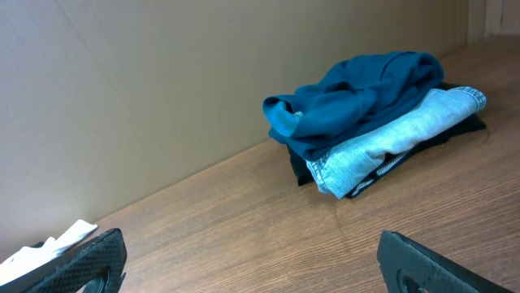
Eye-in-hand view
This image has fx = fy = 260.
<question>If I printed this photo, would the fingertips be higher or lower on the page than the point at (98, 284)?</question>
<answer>higher</answer>
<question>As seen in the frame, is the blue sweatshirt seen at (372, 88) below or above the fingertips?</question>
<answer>above</answer>
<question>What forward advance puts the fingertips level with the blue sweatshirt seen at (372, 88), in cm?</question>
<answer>29.9 centimetres</answer>
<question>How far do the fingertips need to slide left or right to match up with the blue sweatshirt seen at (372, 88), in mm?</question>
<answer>160 millimetres to the right</answer>
